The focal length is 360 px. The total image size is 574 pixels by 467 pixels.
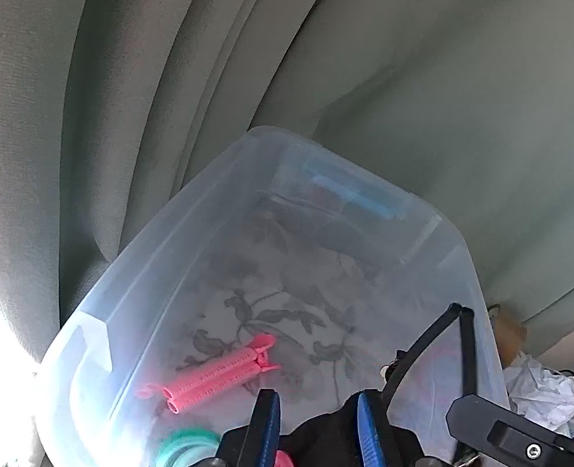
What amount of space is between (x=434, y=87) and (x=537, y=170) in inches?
6.22

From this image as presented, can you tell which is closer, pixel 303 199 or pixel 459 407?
pixel 459 407

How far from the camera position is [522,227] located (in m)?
0.393

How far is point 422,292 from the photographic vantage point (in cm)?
30.1

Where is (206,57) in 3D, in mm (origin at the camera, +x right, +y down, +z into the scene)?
(-52, -115, 208)

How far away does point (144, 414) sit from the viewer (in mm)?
230

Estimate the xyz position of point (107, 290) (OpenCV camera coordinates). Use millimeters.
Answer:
(-70, 19, 126)

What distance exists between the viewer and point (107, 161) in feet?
0.597

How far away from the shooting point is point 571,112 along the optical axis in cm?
28.7

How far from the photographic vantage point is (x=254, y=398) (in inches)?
11.09

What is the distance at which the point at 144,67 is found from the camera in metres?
0.154

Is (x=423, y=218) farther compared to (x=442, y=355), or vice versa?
(x=423, y=218)

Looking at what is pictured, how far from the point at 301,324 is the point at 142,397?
18.6 cm

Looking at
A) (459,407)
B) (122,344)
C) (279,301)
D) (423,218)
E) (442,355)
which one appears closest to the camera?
(459,407)

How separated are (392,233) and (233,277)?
172mm

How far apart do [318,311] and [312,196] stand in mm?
136

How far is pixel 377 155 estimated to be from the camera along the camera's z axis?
39.1 cm

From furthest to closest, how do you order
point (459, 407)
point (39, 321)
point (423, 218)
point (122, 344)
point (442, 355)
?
point (423, 218) > point (442, 355) > point (39, 321) > point (122, 344) > point (459, 407)

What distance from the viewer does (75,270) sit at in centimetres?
22.0

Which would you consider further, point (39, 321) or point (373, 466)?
point (39, 321)

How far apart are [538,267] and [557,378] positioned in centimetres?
14.9

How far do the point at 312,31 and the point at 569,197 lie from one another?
1.157ft

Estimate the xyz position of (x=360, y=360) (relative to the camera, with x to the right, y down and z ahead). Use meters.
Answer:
(0.079, 0.135, 0.361)
